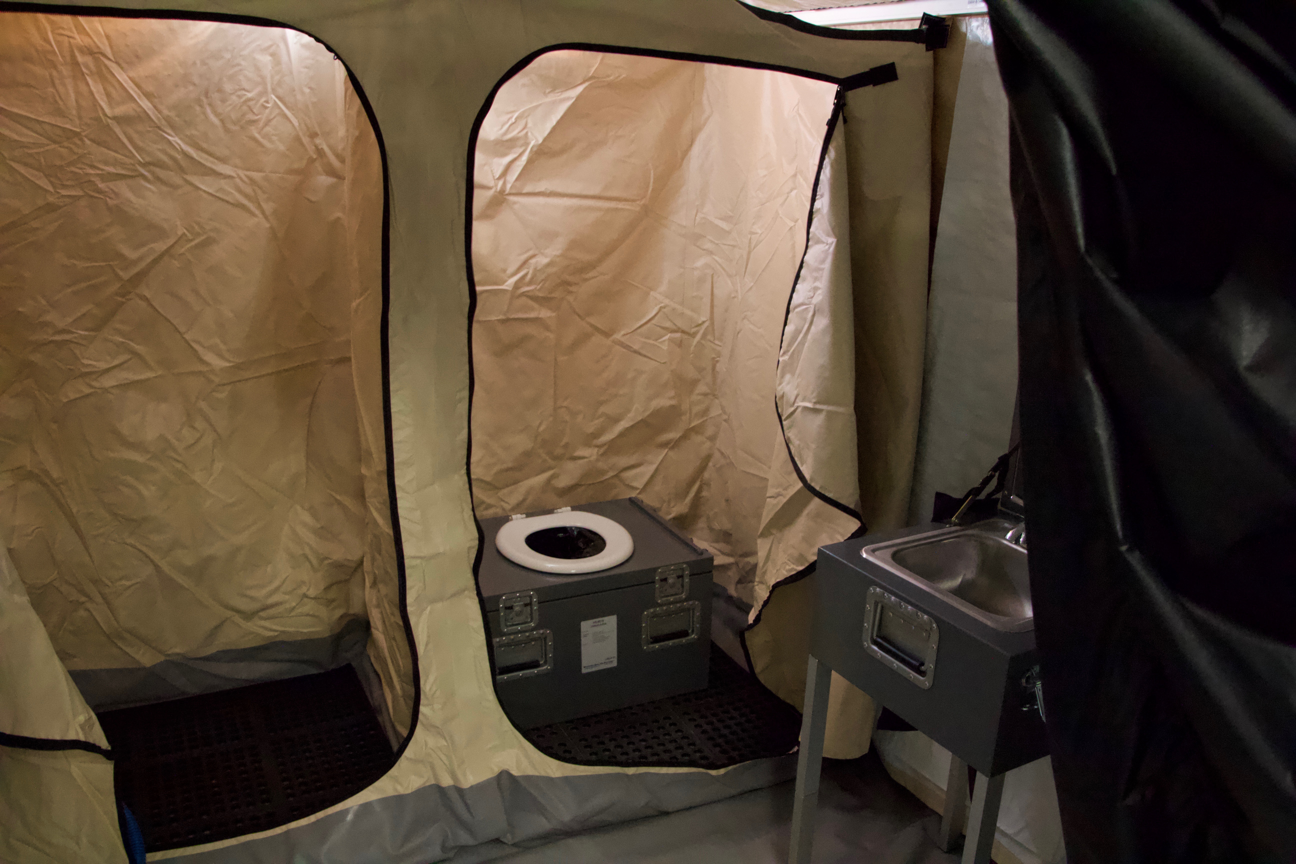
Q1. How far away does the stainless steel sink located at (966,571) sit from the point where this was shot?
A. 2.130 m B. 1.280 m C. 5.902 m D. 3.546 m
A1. A. 2.130 m

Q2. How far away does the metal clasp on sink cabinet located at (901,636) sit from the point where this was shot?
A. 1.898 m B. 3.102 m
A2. A. 1.898 m

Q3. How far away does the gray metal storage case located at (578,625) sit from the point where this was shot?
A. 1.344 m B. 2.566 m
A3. B. 2.566 m

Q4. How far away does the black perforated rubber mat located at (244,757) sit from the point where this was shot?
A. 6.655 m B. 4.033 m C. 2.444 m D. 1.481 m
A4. C. 2.444 m

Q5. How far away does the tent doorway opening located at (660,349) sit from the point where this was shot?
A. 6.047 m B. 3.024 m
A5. B. 3.024 m

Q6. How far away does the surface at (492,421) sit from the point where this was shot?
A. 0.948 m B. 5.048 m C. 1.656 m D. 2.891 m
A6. D. 2.891 m

